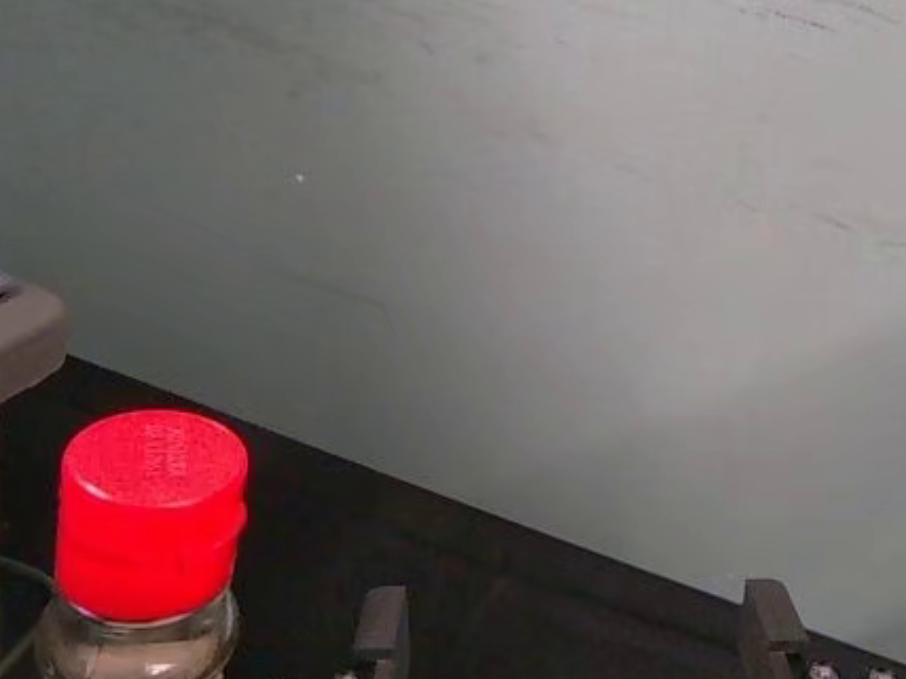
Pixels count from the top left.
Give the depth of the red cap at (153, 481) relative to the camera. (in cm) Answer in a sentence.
Along the camera's viewing axis, the red cap at (153, 481) is 13.3 centimetres out.
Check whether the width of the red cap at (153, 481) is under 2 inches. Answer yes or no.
yes
